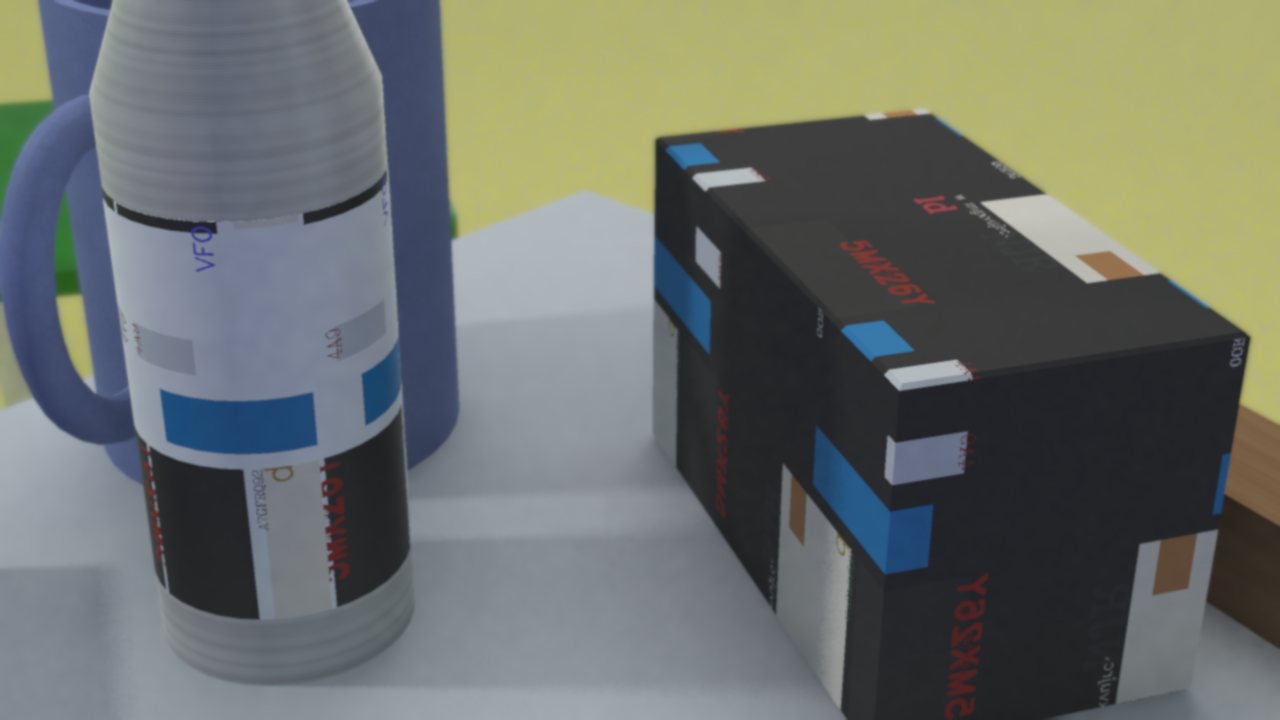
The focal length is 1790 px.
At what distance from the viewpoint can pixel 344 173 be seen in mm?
301

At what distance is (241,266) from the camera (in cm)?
29.8

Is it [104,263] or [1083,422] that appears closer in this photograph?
[1083,422]

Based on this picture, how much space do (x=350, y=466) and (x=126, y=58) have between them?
81 mm

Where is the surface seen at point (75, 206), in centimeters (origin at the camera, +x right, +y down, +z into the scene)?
(-12.0, -3.3, 38.2)

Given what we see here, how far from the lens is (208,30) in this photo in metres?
0.286

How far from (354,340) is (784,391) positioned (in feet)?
0.263

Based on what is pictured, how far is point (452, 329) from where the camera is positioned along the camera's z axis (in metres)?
0.418

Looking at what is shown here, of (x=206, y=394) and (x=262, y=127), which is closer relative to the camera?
(x=262, y=127)

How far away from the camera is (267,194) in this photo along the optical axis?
0.294 metres

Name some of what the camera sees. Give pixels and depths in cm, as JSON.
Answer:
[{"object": "box", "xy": [939, 417], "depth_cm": 29.0}]

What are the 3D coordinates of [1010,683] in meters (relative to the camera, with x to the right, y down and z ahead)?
(0.066, 0.058, 0.320)

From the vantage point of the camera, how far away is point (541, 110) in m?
3.133

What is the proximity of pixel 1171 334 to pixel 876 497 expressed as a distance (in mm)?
57

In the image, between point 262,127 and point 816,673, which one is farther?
point 816,673

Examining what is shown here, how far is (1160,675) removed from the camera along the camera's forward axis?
331mm

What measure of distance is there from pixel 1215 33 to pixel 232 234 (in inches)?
139.74

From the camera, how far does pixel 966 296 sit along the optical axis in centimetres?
31.5
